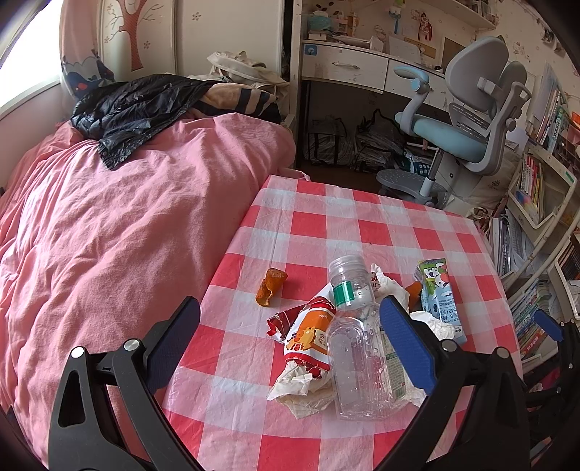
[request] In this image, which is closer: the pink bed @ (120,232) or the table @ (326,225)?
[reply] the pink bed
[request] Along the viewing direction, how far away is the black jacket @ (137,108)?
[reply] 46.8 cm
[request] The orange scrap @ (270,286) vs the spot at (424,378): how much deeper into the scene is the first?
[reply] 18.9 cm
[request] Depth comparison between the snack wrapper @ (308,337) and the spot at (435,229): which is farther?
[reply] the spot at (435,229)
[request] Say whether the spot at (385,213) sits closer to the lens than the spot at (355,80) does. True or false?
[reply] true
[request] Tell me which of the spot at (289,413) and the spot at (263,212) sits nearer to the lens.
[reply] the spot at (289,413)
[request] Calculate the distance from the spot at (289,413) to the table @ (326,225).
[reply] 27.1 cm
[request] Compute the depth of the spot at (246,153) in camera coordinates.
[reply] 43.7 cm
